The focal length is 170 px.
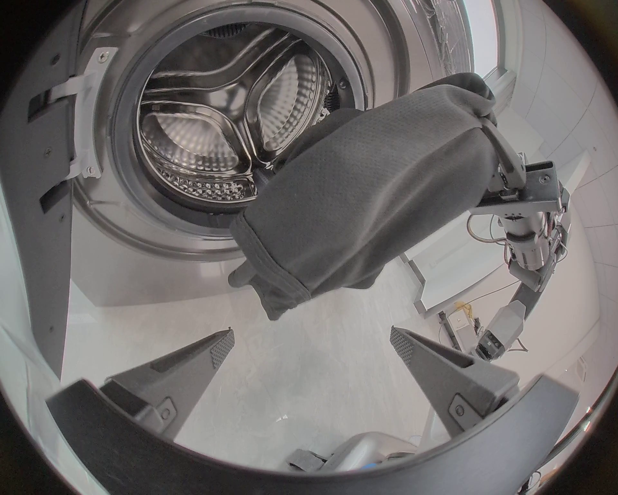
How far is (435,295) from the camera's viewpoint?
159.4 centimetres

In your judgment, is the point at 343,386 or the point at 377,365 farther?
the point at 377,365

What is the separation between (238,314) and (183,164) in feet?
1.54

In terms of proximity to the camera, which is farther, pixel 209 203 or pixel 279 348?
pixel 279 348

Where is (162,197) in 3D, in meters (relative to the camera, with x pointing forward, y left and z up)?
(0.186, 0.210, 0.071)

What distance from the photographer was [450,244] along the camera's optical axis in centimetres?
194.0

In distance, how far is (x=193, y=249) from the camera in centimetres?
26.4

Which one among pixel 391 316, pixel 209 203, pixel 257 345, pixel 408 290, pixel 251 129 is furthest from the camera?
pixel 408 290

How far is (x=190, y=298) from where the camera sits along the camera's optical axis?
413 millimetres

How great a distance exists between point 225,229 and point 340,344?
682mm

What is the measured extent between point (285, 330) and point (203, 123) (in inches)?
27.02

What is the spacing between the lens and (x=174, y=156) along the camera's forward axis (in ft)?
1.03

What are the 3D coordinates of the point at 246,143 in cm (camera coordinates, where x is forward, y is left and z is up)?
(42.0, 18.1, 29.9)

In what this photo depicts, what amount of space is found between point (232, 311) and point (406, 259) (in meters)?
2.46

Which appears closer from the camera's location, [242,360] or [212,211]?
[212,211]

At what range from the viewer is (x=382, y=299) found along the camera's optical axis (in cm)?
117.8

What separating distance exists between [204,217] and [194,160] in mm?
238

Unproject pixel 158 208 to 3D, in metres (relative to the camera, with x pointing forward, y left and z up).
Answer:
(0.170, 0.196, 0.051)

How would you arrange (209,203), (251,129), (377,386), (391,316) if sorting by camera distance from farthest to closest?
(391,316), (377,386), (251,129), (209,203)

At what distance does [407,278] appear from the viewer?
1.98 metres

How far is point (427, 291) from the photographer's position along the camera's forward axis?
1818 mm

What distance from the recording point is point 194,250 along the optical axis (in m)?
0.27

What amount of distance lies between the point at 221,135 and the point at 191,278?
0.37m
